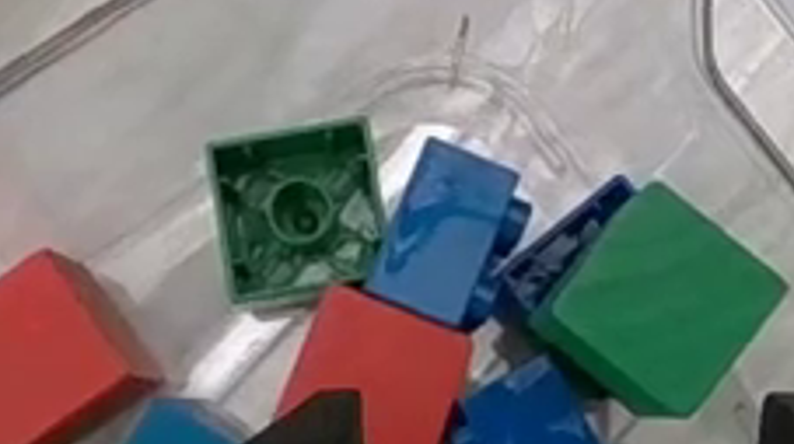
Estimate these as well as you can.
### If the image centre were the origin and the x-axis pointed right, would the red block seen at [40, 365]'s x value be negative or positive?
negative

### Knock the green block seen at [652, 316] into the blue block seen at [459, 222]: which way does the blue block seen at [459, 222] go on camera, right or left?
left

### If the aim is to nudge the blue block seen at [459, 222] so it ends up nearer the green block seen at [652, 316], should the gripper contact the blue block seen at [459, 222] on its left or right side from the camera's perspective?
left

